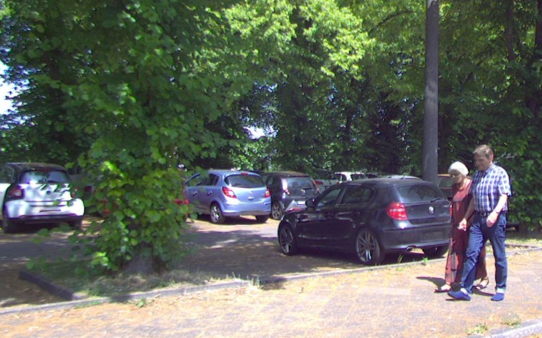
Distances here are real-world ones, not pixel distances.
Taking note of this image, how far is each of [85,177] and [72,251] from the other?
0.99m

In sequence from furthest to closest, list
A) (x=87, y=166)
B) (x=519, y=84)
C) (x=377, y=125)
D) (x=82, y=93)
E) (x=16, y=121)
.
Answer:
(x=377, y=125) > (x=16, y=121) > (x=519, y=84) > (x=87, y=166) > (x=82, y=93)

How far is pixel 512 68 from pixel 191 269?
788 cm

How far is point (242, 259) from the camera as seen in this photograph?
11.2 metres

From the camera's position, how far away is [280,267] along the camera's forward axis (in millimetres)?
9480

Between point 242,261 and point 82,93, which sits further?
point 242,261

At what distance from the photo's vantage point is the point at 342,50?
19.0 m

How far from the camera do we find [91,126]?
26.3 feet

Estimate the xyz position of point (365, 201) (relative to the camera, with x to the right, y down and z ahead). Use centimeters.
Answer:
(161, 53, 981)

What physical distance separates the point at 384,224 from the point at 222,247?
14.1ft

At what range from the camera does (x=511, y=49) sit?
46.7 ft

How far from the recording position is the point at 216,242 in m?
13.1

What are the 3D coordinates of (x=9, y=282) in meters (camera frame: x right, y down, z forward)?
(-3.55, 1.51, 8.79)

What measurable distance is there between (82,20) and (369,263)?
213 inches

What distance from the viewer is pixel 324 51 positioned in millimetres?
22260

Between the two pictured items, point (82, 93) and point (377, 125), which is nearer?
point (82, 93)

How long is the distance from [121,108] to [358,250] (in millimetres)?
4658

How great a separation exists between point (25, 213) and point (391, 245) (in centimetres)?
905

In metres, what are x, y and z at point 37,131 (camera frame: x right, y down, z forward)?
(-6.80, -1.09, 18.82)

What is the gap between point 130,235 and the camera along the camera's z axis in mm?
7556

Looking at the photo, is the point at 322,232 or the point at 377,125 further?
the point at 377,125

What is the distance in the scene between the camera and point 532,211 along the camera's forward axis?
11.9 m

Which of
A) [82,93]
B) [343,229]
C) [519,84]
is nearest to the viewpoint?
[82,93]
